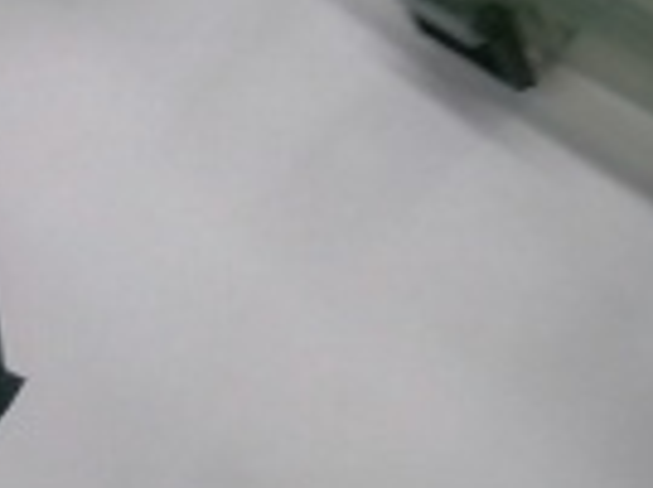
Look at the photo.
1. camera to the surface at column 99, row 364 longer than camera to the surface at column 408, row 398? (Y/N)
Y.
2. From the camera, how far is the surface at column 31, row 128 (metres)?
0.24 metres.
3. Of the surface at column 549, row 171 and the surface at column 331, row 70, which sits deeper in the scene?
The surface at column 331, row 70.
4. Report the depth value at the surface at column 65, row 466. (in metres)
0.21 metres.
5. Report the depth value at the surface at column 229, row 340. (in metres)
0.20 metres.
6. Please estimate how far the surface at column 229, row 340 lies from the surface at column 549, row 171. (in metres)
0.07 metres.
